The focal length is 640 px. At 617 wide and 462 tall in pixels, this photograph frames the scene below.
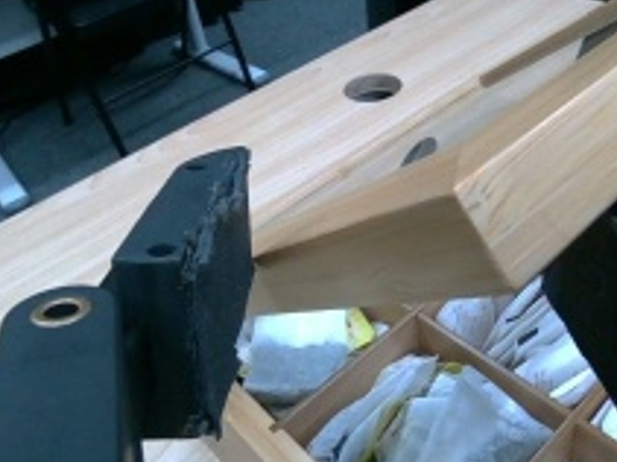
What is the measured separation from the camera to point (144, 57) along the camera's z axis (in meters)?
2.298

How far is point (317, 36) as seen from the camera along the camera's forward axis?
90.49 inches

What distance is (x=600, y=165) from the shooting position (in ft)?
0.250

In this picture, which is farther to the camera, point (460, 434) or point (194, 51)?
point (194, 51)

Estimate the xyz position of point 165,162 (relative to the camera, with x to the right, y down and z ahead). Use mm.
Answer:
(-110, -54, 502)

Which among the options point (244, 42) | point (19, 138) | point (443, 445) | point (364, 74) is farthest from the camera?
point (244, 42)

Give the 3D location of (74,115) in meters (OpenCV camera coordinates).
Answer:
(-0.738, -0.369, 2.068)

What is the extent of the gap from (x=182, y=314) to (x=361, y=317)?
19.1 centimetres

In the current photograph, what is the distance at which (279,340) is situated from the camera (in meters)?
0.260

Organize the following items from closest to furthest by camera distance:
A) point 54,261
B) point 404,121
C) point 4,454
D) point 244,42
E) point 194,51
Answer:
point 4,454 < point 54,261 < point 404,121 < point 194,51 < point 244,42

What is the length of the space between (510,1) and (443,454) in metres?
0.546

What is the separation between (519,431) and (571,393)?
0.076ft

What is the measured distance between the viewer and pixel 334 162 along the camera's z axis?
1.514 ft

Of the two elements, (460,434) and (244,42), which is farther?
(244,42)

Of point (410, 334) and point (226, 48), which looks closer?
point (410, 334)

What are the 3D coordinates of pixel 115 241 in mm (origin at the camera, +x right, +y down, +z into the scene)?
(-127, 6, 434)

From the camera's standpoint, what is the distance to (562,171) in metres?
0.073

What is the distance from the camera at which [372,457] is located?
218 mm

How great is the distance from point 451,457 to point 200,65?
2.110 meters

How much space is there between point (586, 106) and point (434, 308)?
17.6 centimetres

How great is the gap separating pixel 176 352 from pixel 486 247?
0.041 metres

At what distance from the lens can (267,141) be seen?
0.499m

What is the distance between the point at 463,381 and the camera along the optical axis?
0.212m
